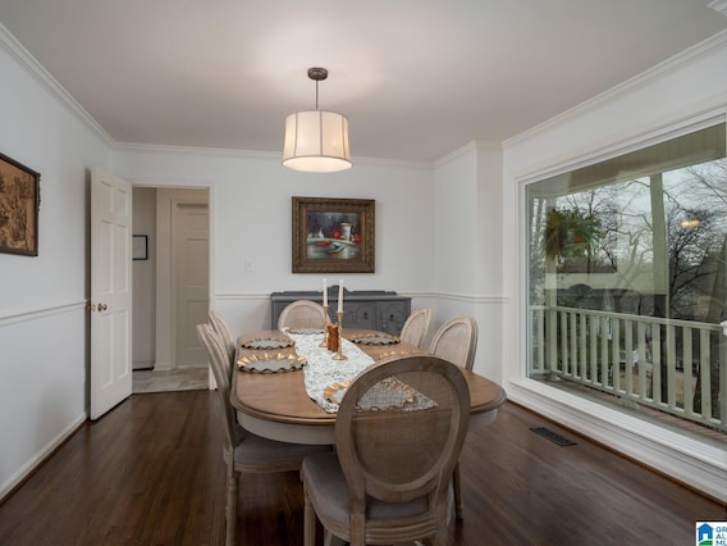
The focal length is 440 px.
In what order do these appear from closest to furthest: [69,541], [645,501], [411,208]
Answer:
[69,541], [645,501], [411,208]

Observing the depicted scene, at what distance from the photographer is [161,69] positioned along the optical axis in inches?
103

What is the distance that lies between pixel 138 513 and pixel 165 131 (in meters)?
2.99

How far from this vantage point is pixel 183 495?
232cm

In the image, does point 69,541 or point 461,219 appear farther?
point 461,219

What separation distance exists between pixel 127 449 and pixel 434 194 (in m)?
3.81

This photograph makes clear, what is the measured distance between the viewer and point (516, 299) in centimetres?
420

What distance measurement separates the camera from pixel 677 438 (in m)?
2.67

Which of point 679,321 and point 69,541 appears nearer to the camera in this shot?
point 69,541

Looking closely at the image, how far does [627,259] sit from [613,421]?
1.10 meters

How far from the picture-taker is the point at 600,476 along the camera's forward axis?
8.70 feet

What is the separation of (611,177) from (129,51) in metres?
3.22

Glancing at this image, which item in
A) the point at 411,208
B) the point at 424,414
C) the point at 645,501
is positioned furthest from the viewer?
the point at 411,208

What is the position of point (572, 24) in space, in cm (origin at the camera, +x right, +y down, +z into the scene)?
(102, -121, 221)

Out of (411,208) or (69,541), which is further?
(411,208)

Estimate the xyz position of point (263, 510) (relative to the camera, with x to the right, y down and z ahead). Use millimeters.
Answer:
(-502, 1183, 2195)

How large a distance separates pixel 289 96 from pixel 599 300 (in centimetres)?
272

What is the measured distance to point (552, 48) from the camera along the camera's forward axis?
2.43 metres

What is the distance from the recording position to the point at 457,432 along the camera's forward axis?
1382 millimetres

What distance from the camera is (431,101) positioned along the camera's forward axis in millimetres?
3195

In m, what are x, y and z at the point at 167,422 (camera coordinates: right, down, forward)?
(-1.55, 1.17, 3.44)

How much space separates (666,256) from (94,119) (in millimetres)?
4249

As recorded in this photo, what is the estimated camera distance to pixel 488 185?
4271 mm
